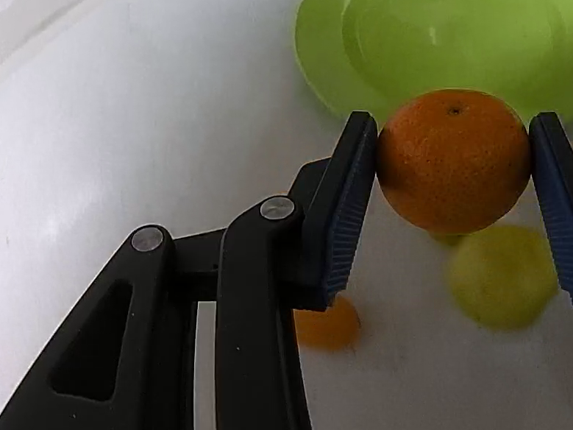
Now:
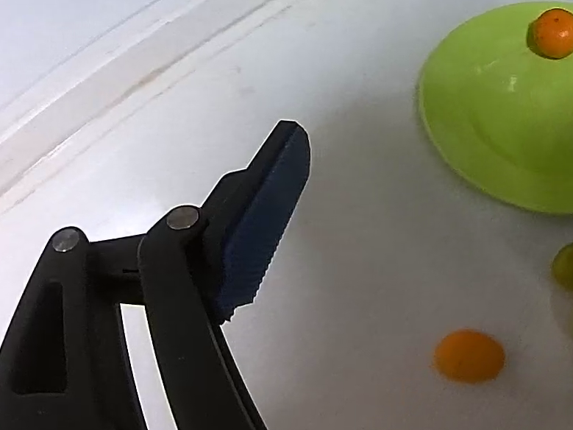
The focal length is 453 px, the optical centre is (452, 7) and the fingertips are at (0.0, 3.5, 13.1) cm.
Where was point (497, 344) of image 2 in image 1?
[351, 304]
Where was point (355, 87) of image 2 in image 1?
[247, 22]
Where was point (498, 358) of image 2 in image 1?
[353, 322]
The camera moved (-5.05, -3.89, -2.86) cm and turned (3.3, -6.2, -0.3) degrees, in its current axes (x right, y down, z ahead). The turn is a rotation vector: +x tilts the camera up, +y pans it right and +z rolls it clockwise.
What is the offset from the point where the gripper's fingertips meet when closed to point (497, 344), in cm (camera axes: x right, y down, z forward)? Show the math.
In image 1: (351, 304)
Lens distortion: too large to triangulate
Estimated depth ~ 18.6 cm
Right of the camera ~ 2.3 cm
Down from the camera ~ 17.4 cm
From the fingertips = (right, down, depth) - fingertips = (2.3, 17.4, 18.6) - (0.0, 3.5, 13.1) = (2.3, 13.9, 5.5) cm
Is that point where the fingertips would close? no
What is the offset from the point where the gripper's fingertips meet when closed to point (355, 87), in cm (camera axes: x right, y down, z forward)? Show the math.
In image 1: (247, 22)
Lens distortion: too large to triangulate
Estimated depth ~ 37.1 cm
Right of the camera ~ -8.2 cm
Down from the camera ~ 6.8 cm
From the fingertips = (right, down, depth) - fingertips = (-8.2, 6.8, 37.1) - (0.0, 3.5, 13.1) = (-8.2, 3.3, 24.0) cm
Is that point where the fingertips would close? no
